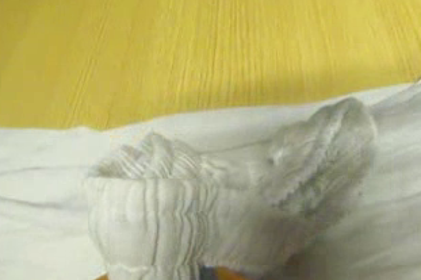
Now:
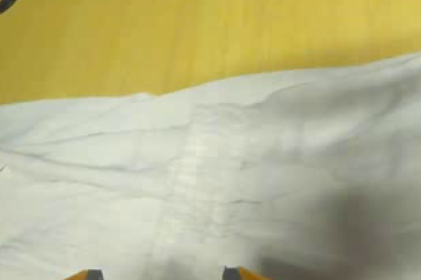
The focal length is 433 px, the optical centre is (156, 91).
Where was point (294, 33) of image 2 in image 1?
[245, 68]
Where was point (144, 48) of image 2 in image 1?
[88, 77]
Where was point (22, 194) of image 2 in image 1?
out of view
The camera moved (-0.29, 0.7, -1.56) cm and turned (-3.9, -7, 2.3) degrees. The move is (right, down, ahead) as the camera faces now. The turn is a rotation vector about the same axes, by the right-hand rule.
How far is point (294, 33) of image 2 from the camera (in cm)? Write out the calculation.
In image 1: (245, 68)
Lens distortion: too large to triangulate
Estimated depth: about 32.7 cm
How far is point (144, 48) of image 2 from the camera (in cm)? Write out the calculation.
In image 1: (88, 77)
Lens distortion: too large to triangulate
Estimated depth: about 42.1 cm
